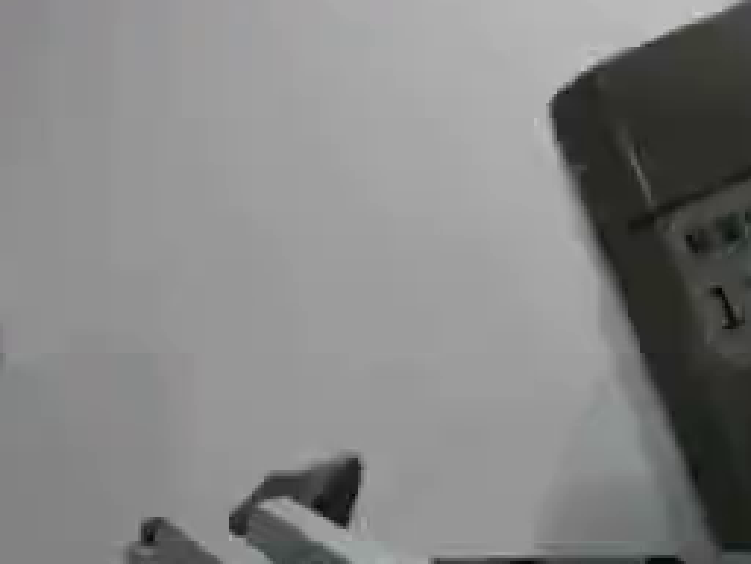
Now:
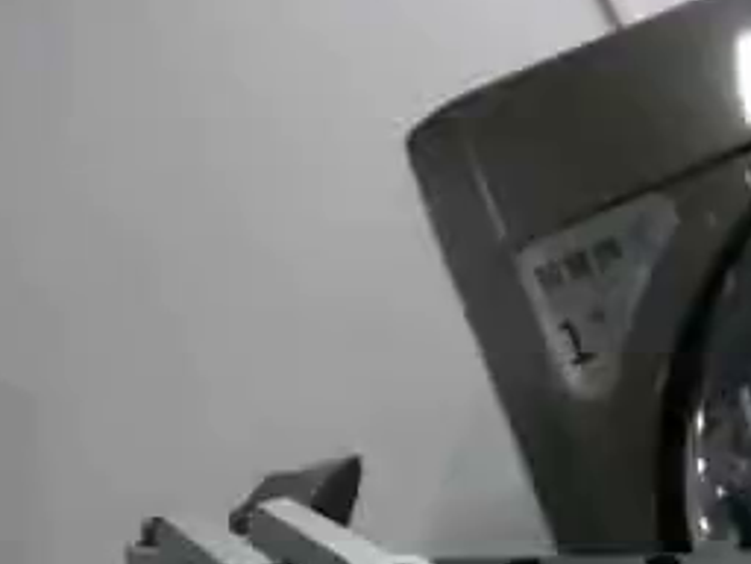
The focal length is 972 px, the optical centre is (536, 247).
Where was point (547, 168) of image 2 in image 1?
[694, 133]
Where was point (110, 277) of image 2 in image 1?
[238, 250]
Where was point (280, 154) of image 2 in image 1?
[401, 131]
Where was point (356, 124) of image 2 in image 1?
[476, 103]
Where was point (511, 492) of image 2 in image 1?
[629, 471]
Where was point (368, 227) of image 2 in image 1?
[487, 205]
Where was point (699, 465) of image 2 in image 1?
out of view
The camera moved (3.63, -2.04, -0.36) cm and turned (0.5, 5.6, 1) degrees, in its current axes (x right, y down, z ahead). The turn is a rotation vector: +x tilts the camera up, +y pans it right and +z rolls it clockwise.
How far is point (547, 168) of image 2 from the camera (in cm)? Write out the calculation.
In image 1: (694, 133)
Lens distortion: small
Corrected for the turn = (694, 133) rotated by (-0.5, -5.6, -1) degrees = (596, 141)
Parallax in x = 596 - 547 = 49 px
Pixels from centre = 596 - 536 = 60 px
Depth = (focal length · move right - pixels from centre · move ahead) / parallax = (972 · 3.63 - 60 · (-0.36)) / 49 = (3528.36 - (-21.6)) / 49 = 3549.96 / 49 = 72.4 cm
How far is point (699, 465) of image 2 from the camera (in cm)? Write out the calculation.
In image 1: out of view, so can't triangulate
Depth by eye ≈ 63.6 cm
